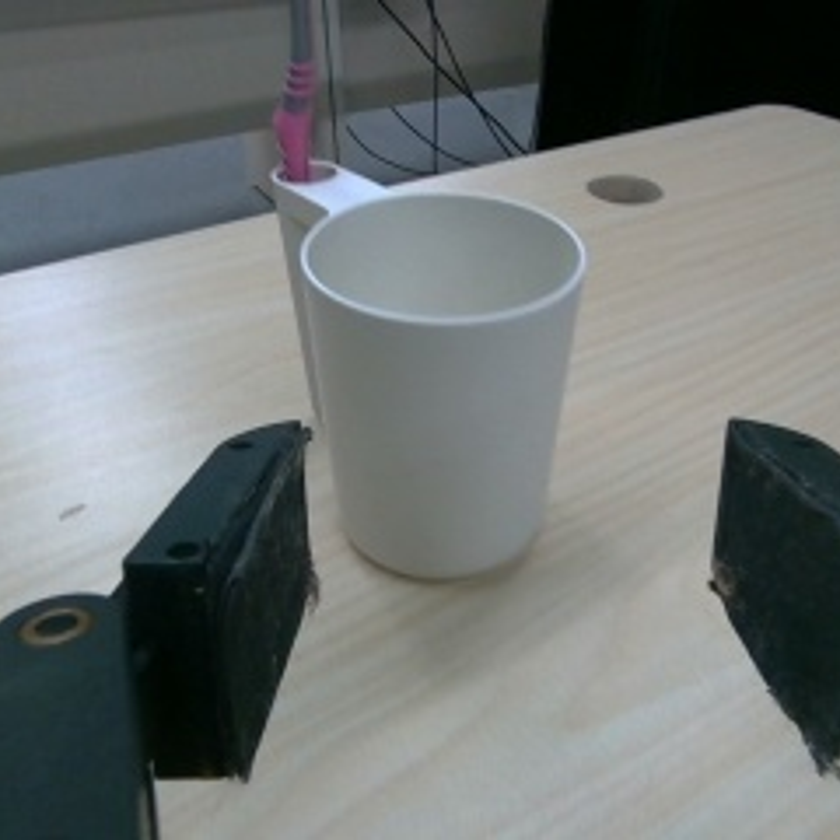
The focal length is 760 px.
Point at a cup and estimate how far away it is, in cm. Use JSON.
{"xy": [435, 274], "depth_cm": 24.1}
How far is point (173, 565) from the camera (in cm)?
6.9
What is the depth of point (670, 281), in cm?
39.4
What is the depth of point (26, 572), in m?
0.239
